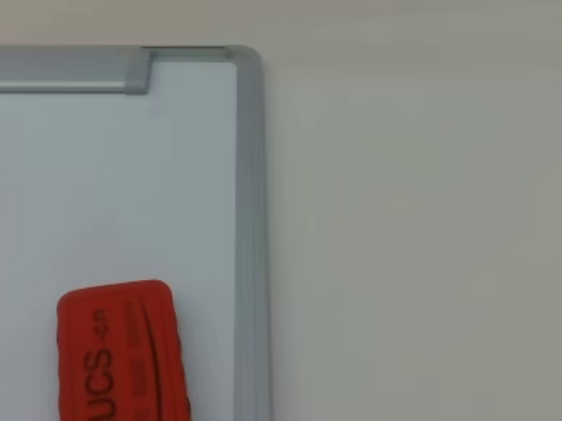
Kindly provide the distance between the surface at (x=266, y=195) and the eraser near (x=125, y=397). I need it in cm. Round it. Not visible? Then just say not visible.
Straight line: 16 centimetres.
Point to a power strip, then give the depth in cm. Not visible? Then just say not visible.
not visible
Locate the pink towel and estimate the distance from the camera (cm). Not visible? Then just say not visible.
not visible
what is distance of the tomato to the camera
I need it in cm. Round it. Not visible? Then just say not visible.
not visible
